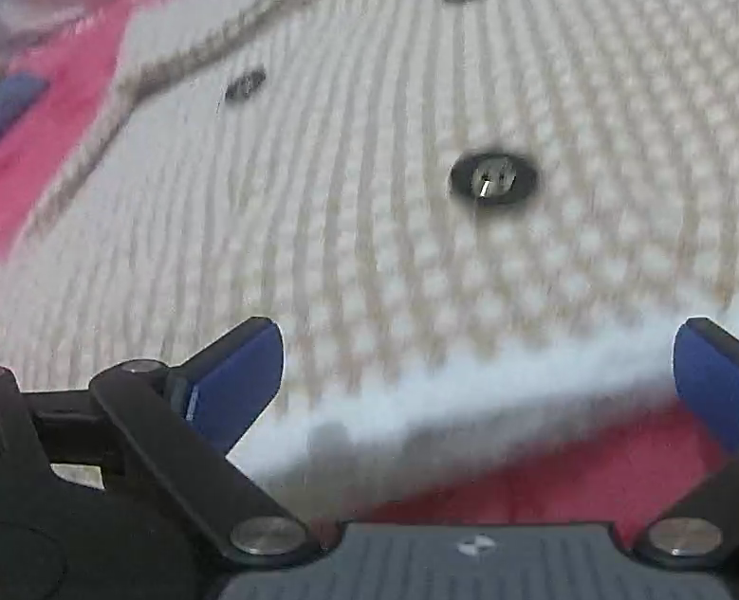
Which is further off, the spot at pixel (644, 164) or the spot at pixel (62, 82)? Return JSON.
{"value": "spot at pixel (62, 82)"}
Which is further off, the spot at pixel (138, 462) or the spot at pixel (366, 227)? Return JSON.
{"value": "spot at pixel (366, 227)"}
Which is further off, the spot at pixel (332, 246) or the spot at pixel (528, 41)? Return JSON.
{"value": "spot at pixel (528, 41)"}
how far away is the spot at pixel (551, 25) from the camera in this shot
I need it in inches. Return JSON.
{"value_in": 9.9}
